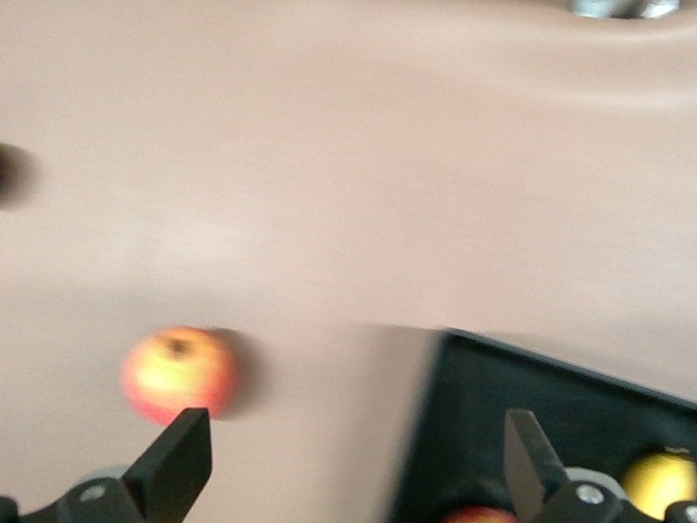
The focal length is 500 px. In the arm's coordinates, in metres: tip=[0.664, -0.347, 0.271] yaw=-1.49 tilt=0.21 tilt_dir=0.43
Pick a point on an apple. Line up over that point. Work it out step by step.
Apple: at (182, 367)
Spot straight below the gripper: (401, 352)
Gap right in the image ~ -0.161 m
Gap up in the image ~ -0.003 m
Image right, in the arm's axes = (cos(yaw), sin(yaw)) = (cos(-1.49), sin(-1.49)) = (0.081, -0.997)
Image up, in the arm's axes = (-sin(yaw), cos(yaw)) = (0.997, 0.081)
Move = gap right * image right + gap up * image up = -0.161 * (0.081, -0.997) + (-0.003) * (0.997, 0.081) = (-0.016, 0.160) m
Goal = tip + move = (0.664, -0.347) + (-0.016, 0.160) = (0.648, -0.187) m
Distance to move = sqrt((-0.016)**2 + 0.160**2) = 0.161 m
Already lined up (within 0.02 m)? 0.161 >= 0.02, so no
